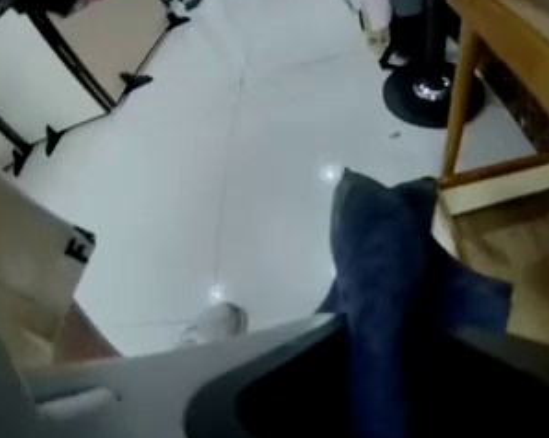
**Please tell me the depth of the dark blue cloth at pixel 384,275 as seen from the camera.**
10.4 cm

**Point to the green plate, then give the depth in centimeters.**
can't see any green plate

